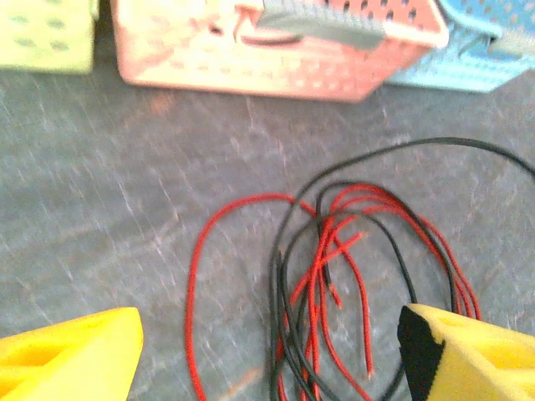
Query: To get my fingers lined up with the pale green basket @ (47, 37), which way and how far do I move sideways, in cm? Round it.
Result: 11cm to the left
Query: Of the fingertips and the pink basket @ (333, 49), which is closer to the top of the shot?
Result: the pink basket @ (333, 49)
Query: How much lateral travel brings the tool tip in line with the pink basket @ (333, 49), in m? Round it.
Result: 0.04m to the right
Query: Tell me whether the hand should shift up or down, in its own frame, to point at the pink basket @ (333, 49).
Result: up
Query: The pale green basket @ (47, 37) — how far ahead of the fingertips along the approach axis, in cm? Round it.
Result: 11cm
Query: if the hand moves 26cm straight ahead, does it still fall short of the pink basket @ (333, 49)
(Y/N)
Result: N
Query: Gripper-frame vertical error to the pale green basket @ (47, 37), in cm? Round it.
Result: 7cm up
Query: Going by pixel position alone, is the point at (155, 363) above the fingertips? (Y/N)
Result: N
